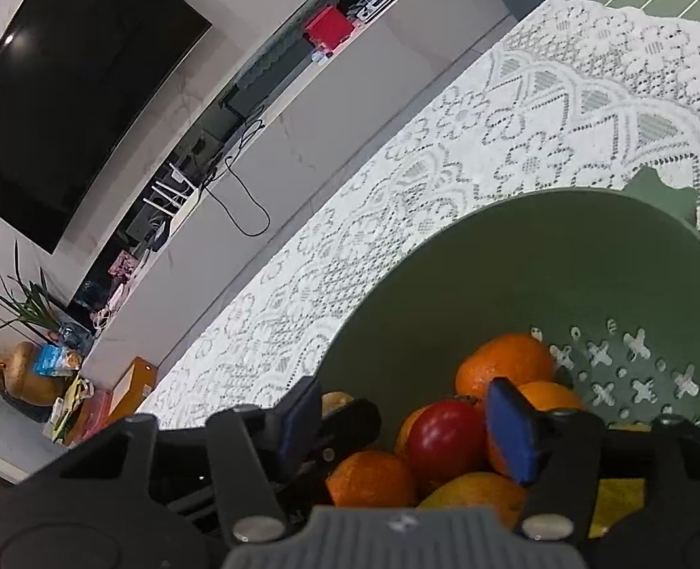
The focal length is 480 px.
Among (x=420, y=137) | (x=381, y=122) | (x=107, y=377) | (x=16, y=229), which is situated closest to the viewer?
(x=420, y=137)

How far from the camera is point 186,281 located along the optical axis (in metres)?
1.907

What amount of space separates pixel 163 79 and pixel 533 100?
1.609 meters

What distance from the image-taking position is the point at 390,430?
238 millimetres

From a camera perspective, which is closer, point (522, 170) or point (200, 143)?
point (522, 170)

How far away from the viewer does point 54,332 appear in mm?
2182

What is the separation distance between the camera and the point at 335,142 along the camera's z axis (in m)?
1.676

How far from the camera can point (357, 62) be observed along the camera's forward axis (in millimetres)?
1524

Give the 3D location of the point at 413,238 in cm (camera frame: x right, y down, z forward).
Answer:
(5.1, -3.7, 38.8)

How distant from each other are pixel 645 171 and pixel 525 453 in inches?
4.79

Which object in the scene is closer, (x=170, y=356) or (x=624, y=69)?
(x=624, y=69)

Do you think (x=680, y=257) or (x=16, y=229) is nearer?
(x=680, y=257)

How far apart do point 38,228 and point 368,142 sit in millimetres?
1481

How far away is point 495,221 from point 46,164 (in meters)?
2.050

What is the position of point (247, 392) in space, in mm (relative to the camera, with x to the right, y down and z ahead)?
(-100, 103, 460)

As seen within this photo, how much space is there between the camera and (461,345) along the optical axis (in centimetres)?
24.4

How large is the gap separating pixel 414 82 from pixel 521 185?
1.408 metres

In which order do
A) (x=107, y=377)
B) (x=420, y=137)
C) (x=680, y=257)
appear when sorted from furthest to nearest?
(x=107, y=377), (x=420, y=137), (x=680, y=257)

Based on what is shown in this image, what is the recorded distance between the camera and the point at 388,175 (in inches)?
18.90

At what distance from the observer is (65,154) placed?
1699mm

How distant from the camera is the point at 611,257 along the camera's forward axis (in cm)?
17.8

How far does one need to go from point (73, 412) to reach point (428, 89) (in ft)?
6.768

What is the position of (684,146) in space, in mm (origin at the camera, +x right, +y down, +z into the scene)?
(191, -80, 227)
